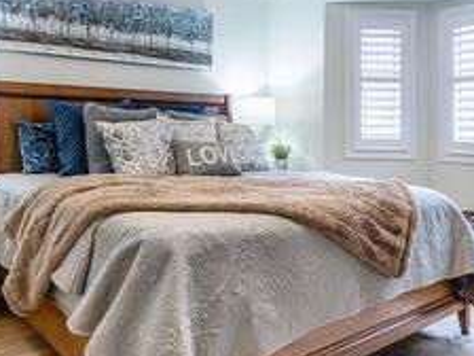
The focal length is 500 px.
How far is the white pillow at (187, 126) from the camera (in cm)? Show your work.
Opposite edges: (168, 127), (217, 128)
Physical span ≈ 32.5 cm
Span in pixels = √((217 − 168)² + (128 − 127)²) = 49 px
Distance from the camera = focal length × physical span / span in pixels = 500 × 32.5 / 49 = 331.6 cm
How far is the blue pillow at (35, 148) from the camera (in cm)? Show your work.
Opposite edges: (36, 122), (36, 174)
Physical span ≈ 32.1 cm
Span in pixels = 174 − 122 = 52 px
Distance from the camera = focal length × physical span / span in pixels = 500 × 32.1 / 52 = 308.7 cm
